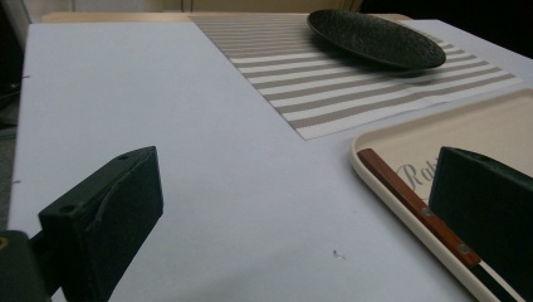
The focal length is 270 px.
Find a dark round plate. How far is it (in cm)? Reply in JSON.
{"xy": [376, 39], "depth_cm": 44.0}
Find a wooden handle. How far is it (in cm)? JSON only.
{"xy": [372, 161], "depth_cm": 20.2}
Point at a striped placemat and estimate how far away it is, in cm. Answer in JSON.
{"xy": [332, 91], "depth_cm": 30.2}
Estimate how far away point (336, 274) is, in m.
0.149
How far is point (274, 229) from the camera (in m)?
0.164
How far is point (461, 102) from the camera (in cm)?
34.0
